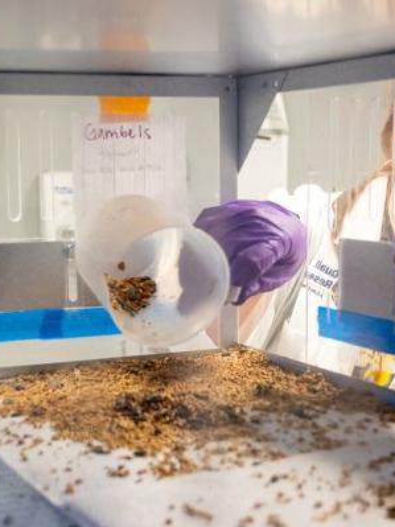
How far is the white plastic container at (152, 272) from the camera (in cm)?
151.1
